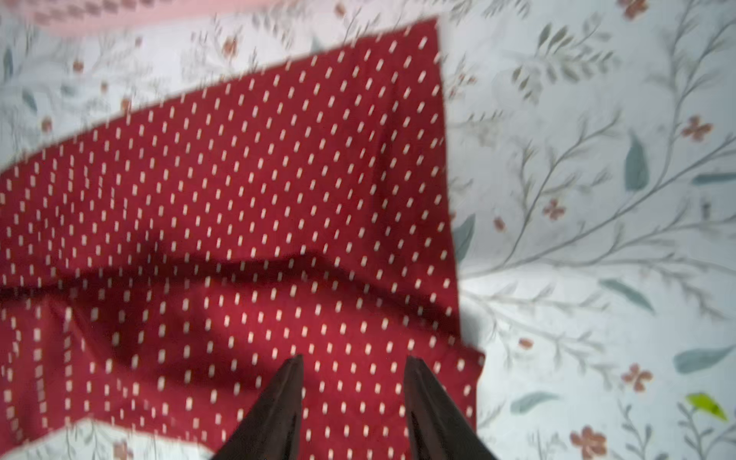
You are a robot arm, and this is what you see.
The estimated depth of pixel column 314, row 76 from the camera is 18.8 centimeters.
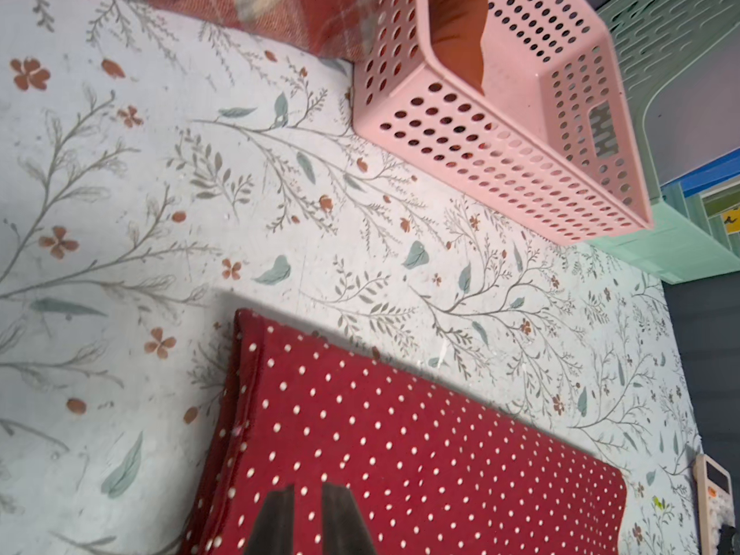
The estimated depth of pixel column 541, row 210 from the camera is 41.2 centimeters.
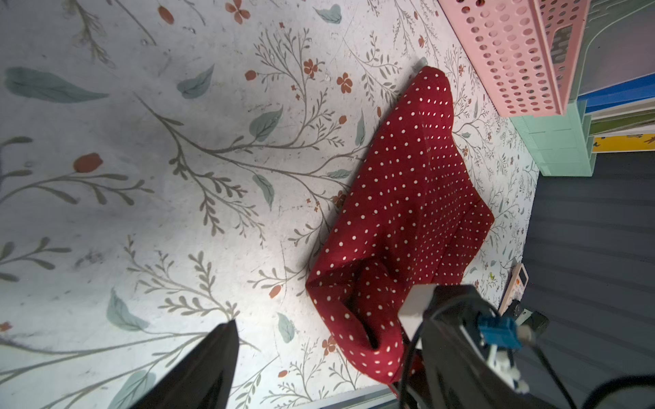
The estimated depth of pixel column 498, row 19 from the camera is 25.7 centimeters.
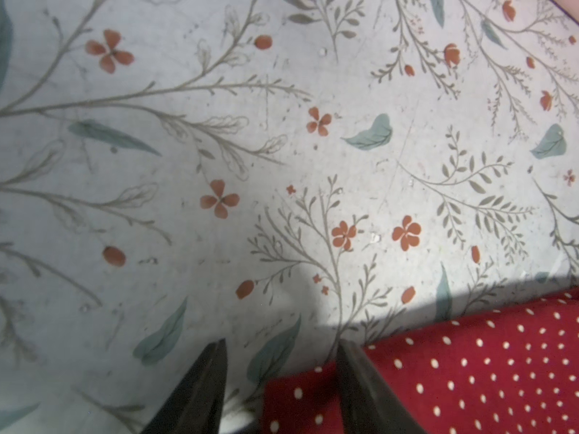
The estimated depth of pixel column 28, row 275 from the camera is 7.7 centimeters.
